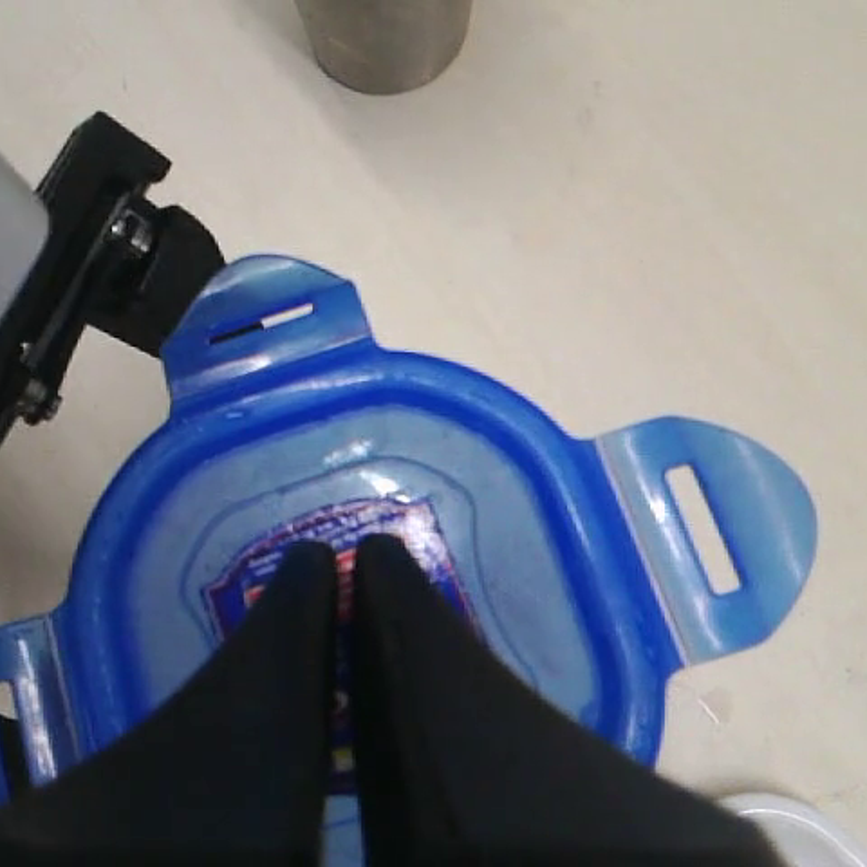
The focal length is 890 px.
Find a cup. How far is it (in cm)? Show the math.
Position in the image: (383, 38)
Opposite edges: (311, 47), (461, 47)
Size in the image = 461 - 311 = 150 px
Actual size: about 5.4 cm
Distance = focal length * actual size / size in the image = 890 * 5.4 / 150 = 32.0 cm
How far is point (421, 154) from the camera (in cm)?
32.7
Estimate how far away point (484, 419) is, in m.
0.126
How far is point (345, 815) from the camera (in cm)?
11.9
